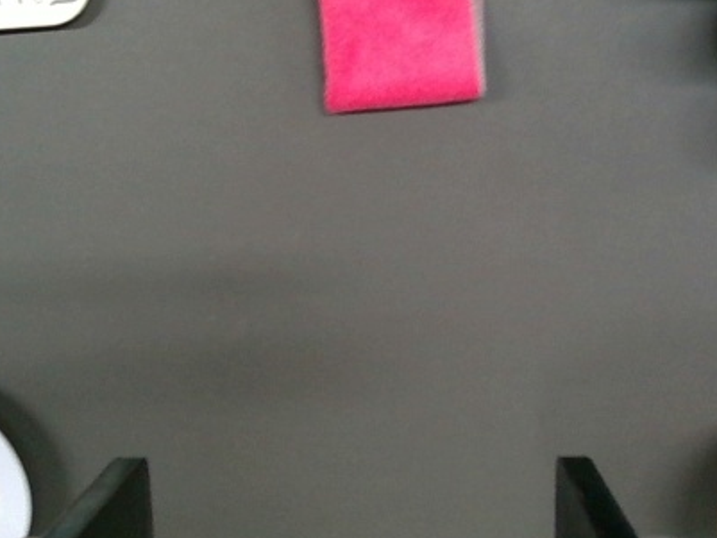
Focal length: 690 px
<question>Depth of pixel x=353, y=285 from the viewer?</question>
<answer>57.8 centimeters or so.</answer>
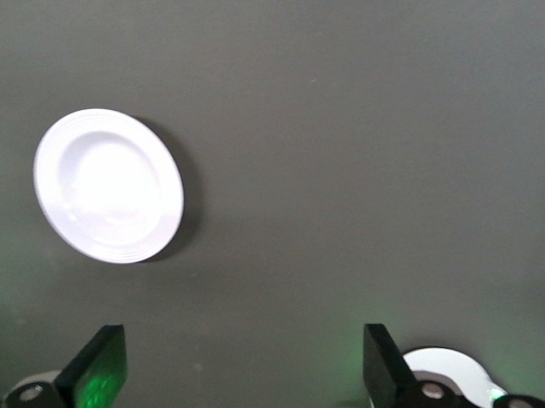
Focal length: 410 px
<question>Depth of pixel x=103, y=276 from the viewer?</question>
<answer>63.2 centimeters or so.</answer>
